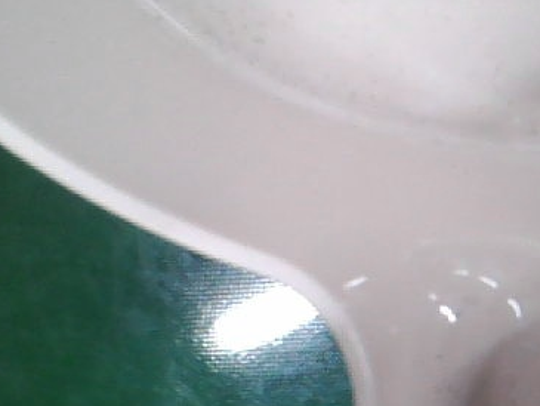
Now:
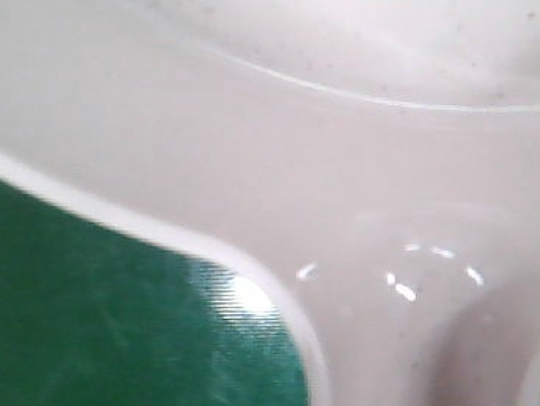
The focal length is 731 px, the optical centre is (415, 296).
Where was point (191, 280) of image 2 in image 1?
[142, 276]
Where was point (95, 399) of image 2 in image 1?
out of view
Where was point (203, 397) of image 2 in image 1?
out of view
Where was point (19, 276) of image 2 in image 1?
out of view
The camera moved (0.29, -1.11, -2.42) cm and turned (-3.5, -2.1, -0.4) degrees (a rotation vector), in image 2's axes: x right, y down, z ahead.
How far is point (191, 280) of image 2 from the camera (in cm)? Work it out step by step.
Same point in image 1: (142, 276)
Lens distortion: small
With the camera's turn undone = (142, 276) rotated by (3.5, 2.1, 0.4) degrees = (172, 230)
Parallax in y = 230 - 280 = -50 px
Pixels from centre = 230 - 296 = -66 px
Depth = (focal length * move down - pixels from centre * move ahead) / parallax = (731 * (-1.11) - (-66) * (-2.42)) / (-50) = (-811.41 - 159.72) / (-50) = -971.13 / (-50) = 19.4 cm
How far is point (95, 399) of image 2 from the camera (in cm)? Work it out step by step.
Same point in image 1: out of view, so can't triangulate
Depth by eye ~ 21.0 cm
